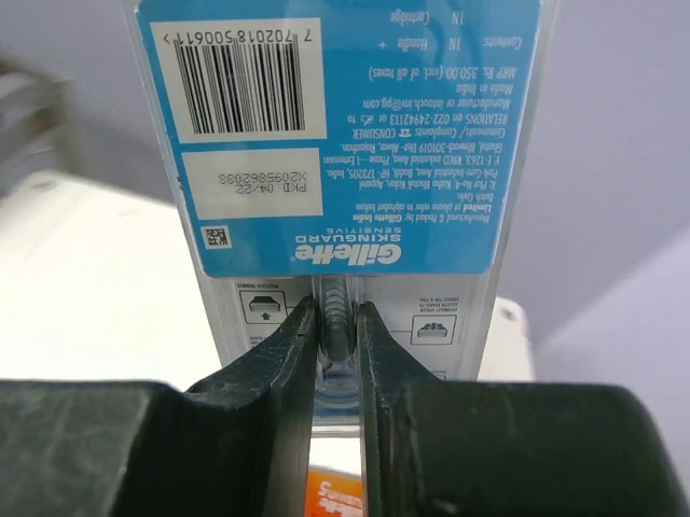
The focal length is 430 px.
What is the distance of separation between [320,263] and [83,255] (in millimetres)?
327

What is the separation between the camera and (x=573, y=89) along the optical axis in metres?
0.384

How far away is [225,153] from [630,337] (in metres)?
0.541

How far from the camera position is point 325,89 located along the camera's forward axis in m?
0.083

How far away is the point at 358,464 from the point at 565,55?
1.237 ft

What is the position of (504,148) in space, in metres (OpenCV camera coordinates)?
(0.032, -0.023, 0.090)

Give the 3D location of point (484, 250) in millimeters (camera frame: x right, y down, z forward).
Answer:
(33, -1, 107)

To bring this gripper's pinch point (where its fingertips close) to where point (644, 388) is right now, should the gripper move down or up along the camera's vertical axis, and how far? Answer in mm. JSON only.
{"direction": "down", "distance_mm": 122}

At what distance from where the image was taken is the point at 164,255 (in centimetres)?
37.3

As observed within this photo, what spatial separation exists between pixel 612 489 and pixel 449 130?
0.072m

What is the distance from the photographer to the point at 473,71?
80 mm

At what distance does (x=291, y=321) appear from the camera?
4.67 inches

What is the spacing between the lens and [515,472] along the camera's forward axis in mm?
30

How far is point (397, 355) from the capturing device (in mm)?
93

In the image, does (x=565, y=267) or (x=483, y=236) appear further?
(x=565, y=267)

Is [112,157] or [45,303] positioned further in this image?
[112,157]

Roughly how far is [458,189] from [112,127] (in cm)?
62.0

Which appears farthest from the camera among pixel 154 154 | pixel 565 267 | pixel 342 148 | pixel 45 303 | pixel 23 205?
pixel 154 154

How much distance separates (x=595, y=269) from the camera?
1.754 feet

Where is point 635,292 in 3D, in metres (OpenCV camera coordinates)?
(0.339, 0.043, 0.504)

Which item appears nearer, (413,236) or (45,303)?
(413,236)

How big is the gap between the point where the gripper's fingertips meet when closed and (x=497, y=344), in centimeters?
30.1

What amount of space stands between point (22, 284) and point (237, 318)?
0.941 ft

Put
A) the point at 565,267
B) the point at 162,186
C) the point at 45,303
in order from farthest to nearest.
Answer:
the point at 162,186 → the point at 565,267 → the point at 45,303

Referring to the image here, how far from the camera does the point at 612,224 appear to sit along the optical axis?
0.479 metres

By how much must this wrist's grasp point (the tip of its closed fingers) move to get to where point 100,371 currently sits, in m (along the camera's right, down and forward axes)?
(-0.176, 0.064, 0.152)

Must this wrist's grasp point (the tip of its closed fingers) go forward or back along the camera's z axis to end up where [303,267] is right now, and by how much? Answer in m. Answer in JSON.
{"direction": "back", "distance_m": 0.038}
